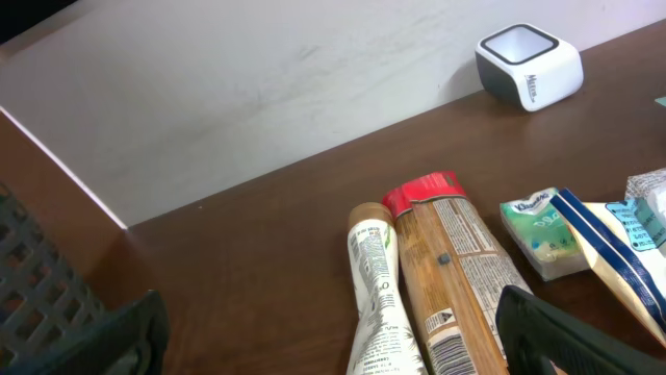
Which is nearest the camera out of the cream tube near column 385, row 348 and the white barcode scanner near column 528, row 63?
cream tube
Let's figure out how wide the white barcode scanner near column 528, row 63 is. I need it in cm. Round it.
15
